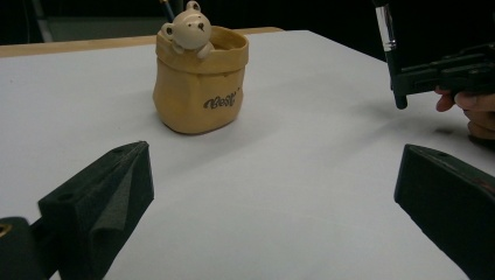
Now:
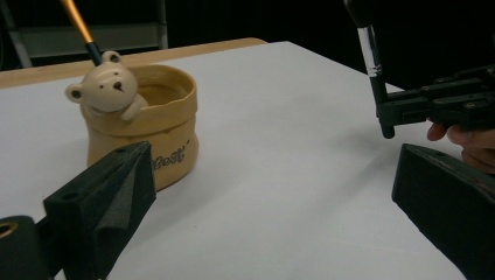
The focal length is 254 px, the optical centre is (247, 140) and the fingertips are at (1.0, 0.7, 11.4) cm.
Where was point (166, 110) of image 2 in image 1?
[228, 55]
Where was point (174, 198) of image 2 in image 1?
[220, 139]
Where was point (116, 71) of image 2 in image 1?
[198, 15]
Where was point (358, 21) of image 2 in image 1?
[376, 1]
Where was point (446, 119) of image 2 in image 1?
[453, 85]
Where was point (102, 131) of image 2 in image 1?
[177, 69]
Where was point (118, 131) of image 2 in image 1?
[192, 68]
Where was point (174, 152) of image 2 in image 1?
[228, 95]
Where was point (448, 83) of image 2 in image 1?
[455, 58]
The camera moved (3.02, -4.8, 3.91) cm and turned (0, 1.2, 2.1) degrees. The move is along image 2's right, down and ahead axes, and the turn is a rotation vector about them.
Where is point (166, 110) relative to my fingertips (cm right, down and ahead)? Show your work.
Same point in image 1: (228, 55)
Lens distortion: small
Without the rotation = (228, 55) rotated by (0, -1.2, -2.1) degrees = (220, 56)
Parallax in x = 220 − 166 = 54 px
Pixels from centre = 220 − 247 = -27 px
Depth = (focal length × move right − pixels from centre × move ahead) ÷ parallax = (254 × 3.02 − (-27) × 3.91) ÷ 54 = (767.08 − (-105.57)) ÷ 54 = 872.65 ÷ 54 = 16.2 cm
Right of the camera = (x − centre x) × depth ÷ focal length = (166 − 247) × 16.2 ÷ 254 = -5.2 cm
Down from the camera = (y − centre y) × depth ÷ focal length = (110 − 140) × 16.2 ÷ 254 = -1.9 cm
From the fingertips = (right, down, depth) − fingertips = (-5.2, -1.9, 16.2) − (1.0, 0.7, 11.4) = (-6.2, -2.6, 4.8) cm
If I closed now, would that point be between the fingertips? no
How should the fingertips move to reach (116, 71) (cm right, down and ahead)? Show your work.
Same point in image 1: (198, 15)
Lens distortion: small
Without the rotation = (198, 15) rotated by (0, -1.2, -2.1) degrees = (188, 16)
Parallax in x = 188 − 116 = 72 px
Pixels from centre = 188 − 247 = -59 px
Depth = (focal length × move right − pixels from centre × move ahead) ÷ parallax = (254 × 3.02 − (-59) × 3.91) ÷ 72 = (767.08 − (-230.69)) ÷ 72 = 997.77 ÷ 72 = 13.9 cm
Right of the camera = (x − centre x) × depth ÷ focal length = (116 − 247) × 13.9 ÷ 254 = -7.2 cm
Down from the camera = (y − centre y) × depth ÷ focal length = (71 − 140) × 13.9 ÷ 254 = -3.8 cm
From the fingertips = (right, down, depth) − fingertips = (-7.2, -3.8, 13.9) − (1.0, 0.7, 11.4) = (-8.2, -4.5, 2.5) cm
If I closed now, would that point be between the fingertips? no
